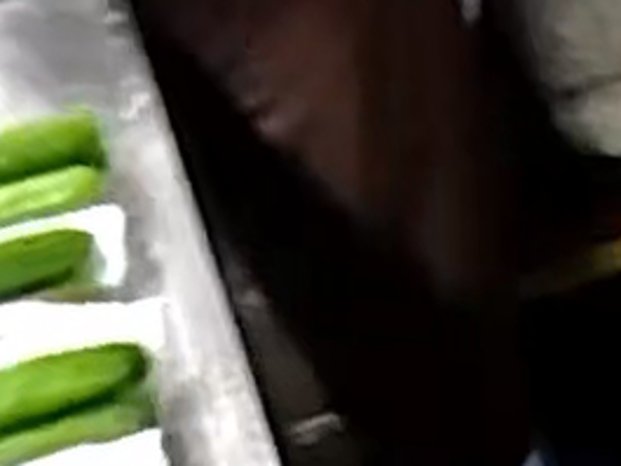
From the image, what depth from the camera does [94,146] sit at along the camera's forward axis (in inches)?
41.29

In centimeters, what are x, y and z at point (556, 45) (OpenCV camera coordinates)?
(20.3, -15.5, 139.5)

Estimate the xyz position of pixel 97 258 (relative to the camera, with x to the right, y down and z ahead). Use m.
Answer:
(-0.120, 0.015, 0.976)

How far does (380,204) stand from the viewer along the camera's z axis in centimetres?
142.1

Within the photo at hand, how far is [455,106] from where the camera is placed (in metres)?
1.382

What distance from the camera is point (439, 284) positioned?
1516 millimetres

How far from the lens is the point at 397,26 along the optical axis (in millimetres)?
1308

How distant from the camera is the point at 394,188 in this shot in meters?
1.411

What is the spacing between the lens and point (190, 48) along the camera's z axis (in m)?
1.255

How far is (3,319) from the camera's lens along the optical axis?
2.940 ft

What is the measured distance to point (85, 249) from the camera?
3.092 feet
